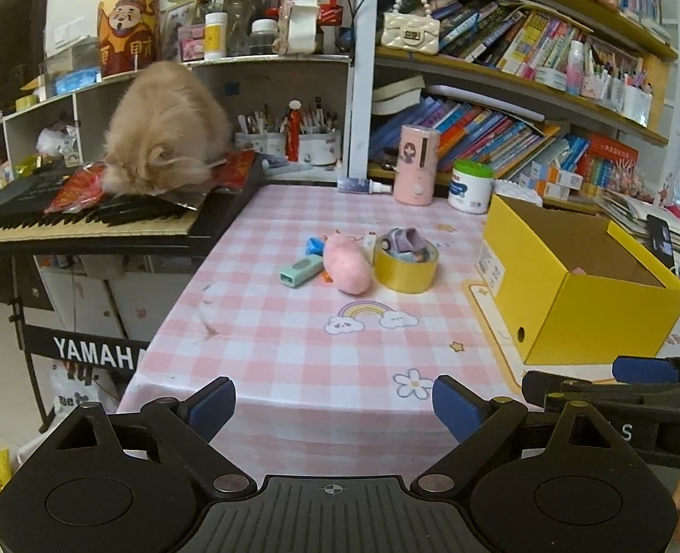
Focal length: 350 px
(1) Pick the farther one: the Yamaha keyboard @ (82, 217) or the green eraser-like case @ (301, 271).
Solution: The Yamaha keyboard is deeper.
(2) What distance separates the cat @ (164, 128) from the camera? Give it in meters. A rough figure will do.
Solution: 0.46 m, roughly.
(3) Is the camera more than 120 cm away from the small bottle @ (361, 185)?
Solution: no
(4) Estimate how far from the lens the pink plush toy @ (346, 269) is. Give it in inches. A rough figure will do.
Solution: I'd say 16 in.
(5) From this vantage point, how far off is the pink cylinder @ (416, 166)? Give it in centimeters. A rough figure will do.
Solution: Roughly 68 cm.
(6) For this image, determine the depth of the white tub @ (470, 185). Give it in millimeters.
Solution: The depth is 691 mm.
